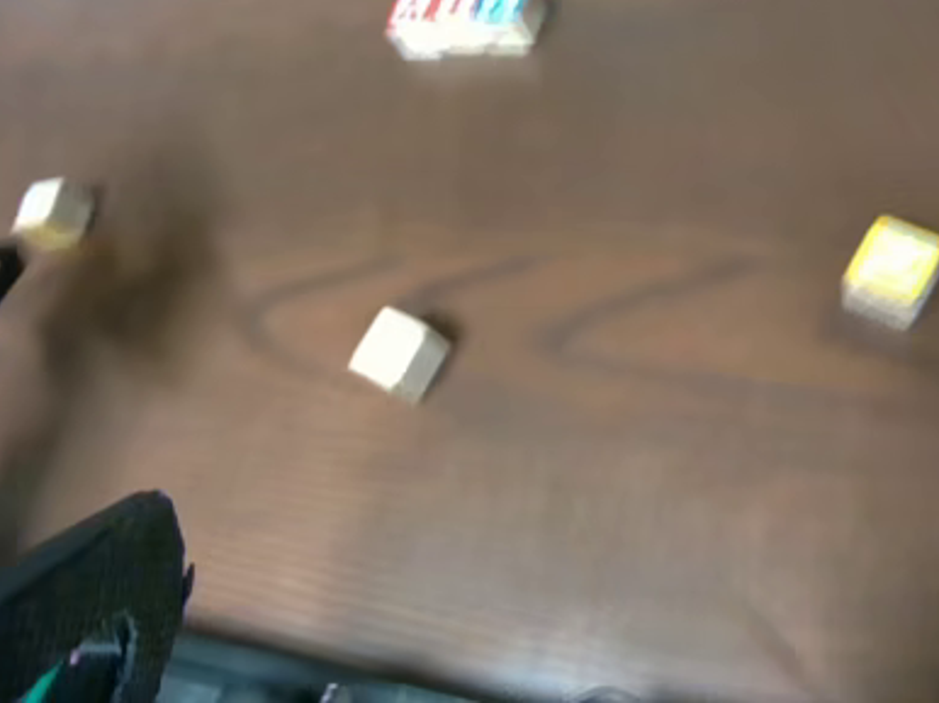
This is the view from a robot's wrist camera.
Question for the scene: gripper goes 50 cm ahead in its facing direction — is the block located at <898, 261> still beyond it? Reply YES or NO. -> NO
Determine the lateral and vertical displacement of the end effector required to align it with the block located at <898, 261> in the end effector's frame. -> right 0.142 m and down 0.065 m
